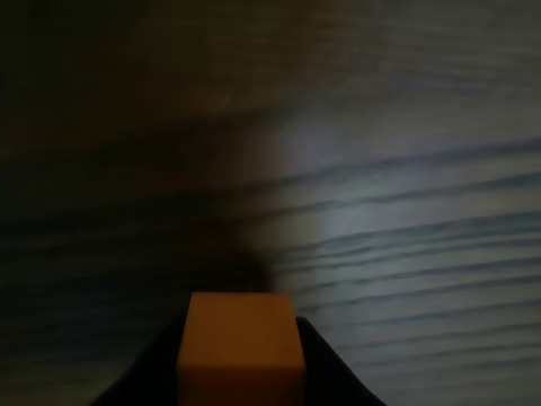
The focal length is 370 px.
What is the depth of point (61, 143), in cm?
9.4
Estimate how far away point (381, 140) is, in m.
0.100
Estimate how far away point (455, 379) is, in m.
0.128
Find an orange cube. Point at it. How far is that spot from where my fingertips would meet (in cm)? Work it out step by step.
Where the fingertips would meet: pixel (237, 338), depth ≈ 9.7 cm
Orange cube: pixel (241, 368), depth ≈ 7.3 cm
Forward = object depth - fingertip depth = 7.3 - 9.7 = -2.4 cm
Right of the fingertips ≈ 0.1 cm
Down from the fingertips ≈ -0.3 cm
Total distance = √(forward² + right² + down²) = √((-2.4)² + 0.1² + (-0.3)²) = 2.4 cm
